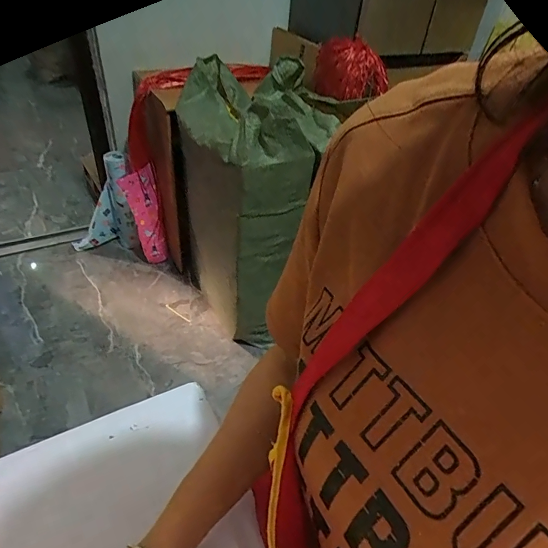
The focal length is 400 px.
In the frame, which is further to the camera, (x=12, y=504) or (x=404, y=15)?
(x=404, y=15)

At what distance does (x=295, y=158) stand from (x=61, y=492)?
3.282 ft

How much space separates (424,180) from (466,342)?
3.04 inches

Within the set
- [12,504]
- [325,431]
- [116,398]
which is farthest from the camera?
[116,398]

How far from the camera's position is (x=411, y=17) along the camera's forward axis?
5.345 ft

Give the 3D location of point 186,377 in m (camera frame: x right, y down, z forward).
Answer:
(-0.348, 0.410, 1.603)

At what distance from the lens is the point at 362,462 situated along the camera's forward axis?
0.169 meters

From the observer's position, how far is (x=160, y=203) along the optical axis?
78.51 inches

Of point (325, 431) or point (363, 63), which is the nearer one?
point (325, 431)

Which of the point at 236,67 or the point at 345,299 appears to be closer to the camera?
the point at 345,299

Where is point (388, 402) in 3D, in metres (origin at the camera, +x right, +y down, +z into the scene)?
(0.048, 0.054, 0.170)

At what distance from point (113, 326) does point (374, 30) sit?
1.573m

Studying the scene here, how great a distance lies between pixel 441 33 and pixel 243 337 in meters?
1.540

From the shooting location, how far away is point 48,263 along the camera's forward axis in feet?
6.625

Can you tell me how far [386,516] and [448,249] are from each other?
108 millimetres

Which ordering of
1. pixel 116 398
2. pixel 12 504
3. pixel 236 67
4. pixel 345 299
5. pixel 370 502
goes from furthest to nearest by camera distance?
1. pixel 236 67
2. pixel 116 398
3. pixel 12 504
4. pixel 345 299
5. pixel 370 502

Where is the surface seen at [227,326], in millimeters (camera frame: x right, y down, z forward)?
(-207, 235, 1801)

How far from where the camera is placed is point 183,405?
0.475 metres

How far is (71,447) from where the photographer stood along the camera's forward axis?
0.421 m

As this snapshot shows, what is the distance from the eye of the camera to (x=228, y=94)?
154.2 centimetres

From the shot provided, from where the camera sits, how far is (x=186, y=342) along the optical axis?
1.702 m

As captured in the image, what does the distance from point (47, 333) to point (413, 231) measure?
186.5cm

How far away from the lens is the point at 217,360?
5.423 feet
